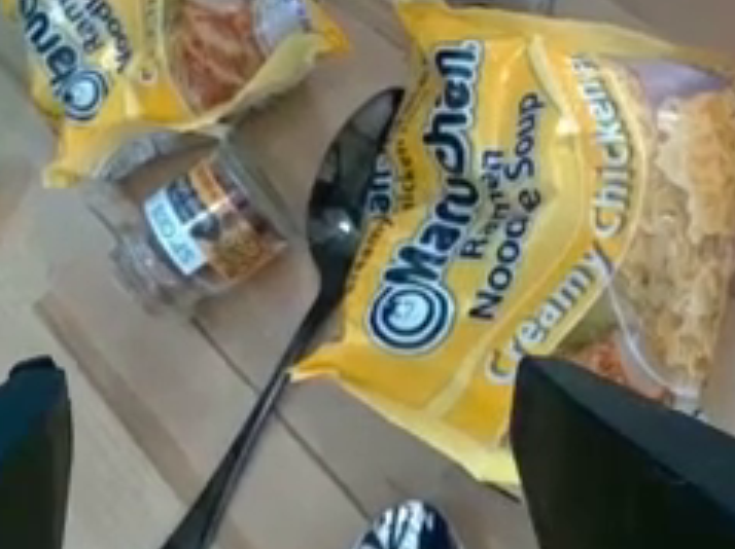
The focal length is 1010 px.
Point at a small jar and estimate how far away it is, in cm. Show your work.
Pixel: (208, 229)
Endpoints: (124, 283), (271, 187)
Apparent span = sqrt((271 - 124)^2 + (283 - 187)^2) = 176 px
Real span ≈ 5.9 cm
Distance = focal length * real span / apparent span = 1010 * 5.9 / 176 = 33.9 cm
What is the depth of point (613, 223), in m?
0.256
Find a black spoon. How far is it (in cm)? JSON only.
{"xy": [338, 202], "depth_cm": 32.4}
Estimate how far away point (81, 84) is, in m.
0.358
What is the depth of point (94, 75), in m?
0.358
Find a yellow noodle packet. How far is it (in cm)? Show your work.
Pixel: (579, 146)
Endpoints: (474, 473), (602, 26)
Apparent span = sqrt((602 - 474)^2 + (473 - 26)^2) = 465 px
Real span ≈ 13.1 cm
Distance = focal length * real span / apparent span = 1010 * 13.1 / 465 = 28.5 cm
